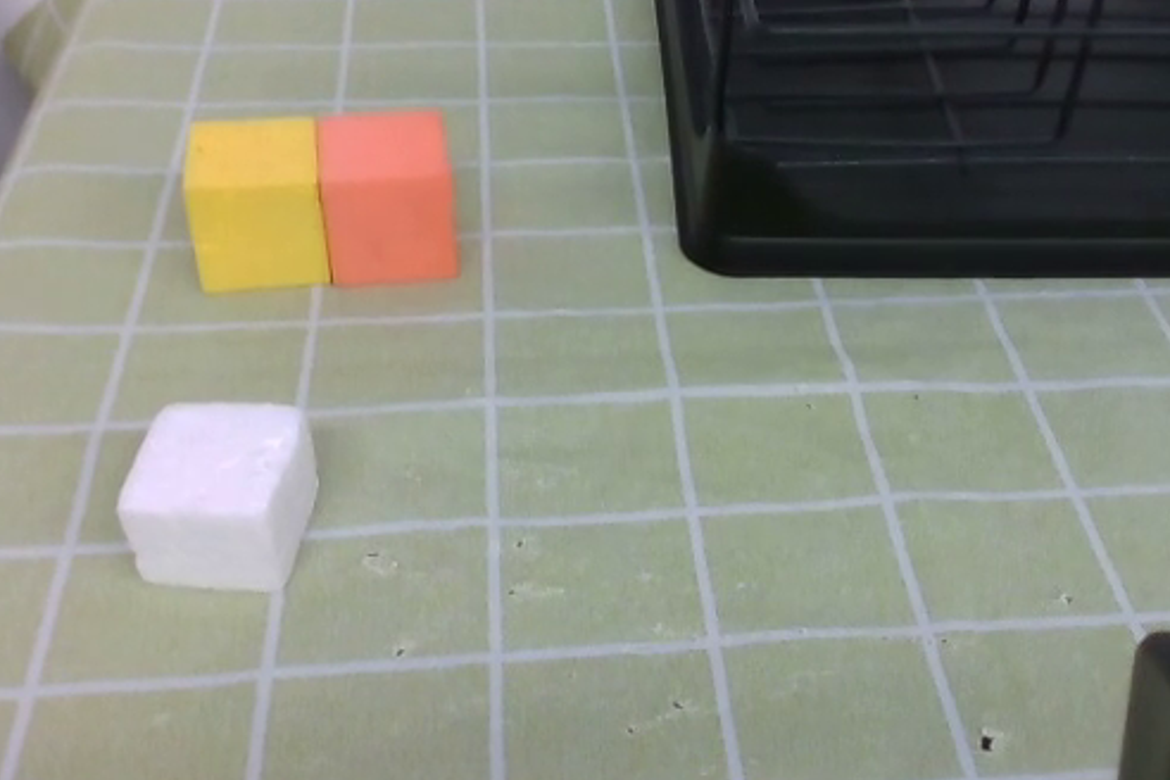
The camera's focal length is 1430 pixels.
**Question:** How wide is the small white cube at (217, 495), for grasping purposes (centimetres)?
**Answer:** 4.3 centimetres wide.

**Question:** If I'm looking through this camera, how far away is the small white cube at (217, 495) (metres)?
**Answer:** Somewhere near 0.319 metres.

